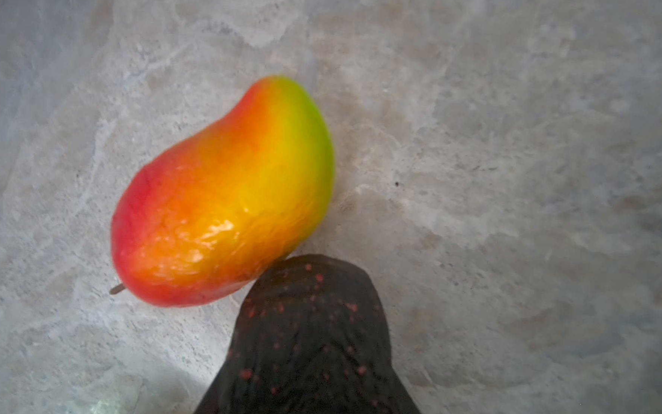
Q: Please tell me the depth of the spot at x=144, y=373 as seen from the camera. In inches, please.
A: 4.3in, roughly.
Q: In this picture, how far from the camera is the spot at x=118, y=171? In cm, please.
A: The camera is 12.0cm from the spot at x=118, y=171.
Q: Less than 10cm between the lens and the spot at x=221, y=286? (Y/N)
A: Y.
